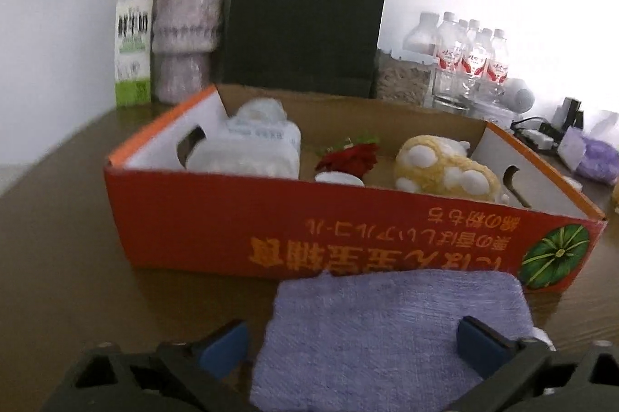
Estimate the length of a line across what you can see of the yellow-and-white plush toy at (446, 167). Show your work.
True span: about 8.9 cm
Endpoints: (395, 161), (493, 173)
Span in pixels = sqrt((493 - 395)^2 + (173 - 161)^2) = 99 px
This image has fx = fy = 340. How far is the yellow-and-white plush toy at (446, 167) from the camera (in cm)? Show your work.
Depth = focal length * true span / span in pixels = 340 * 8.9 / 99 = 30.6 cm
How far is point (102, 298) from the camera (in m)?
0.166
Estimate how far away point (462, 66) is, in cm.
60.9
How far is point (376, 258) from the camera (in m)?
0.197
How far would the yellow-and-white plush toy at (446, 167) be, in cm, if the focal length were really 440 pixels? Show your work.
Depth = focal length * true span / span in pixels = 440 * 8.9 / 99 = 39.6 cm
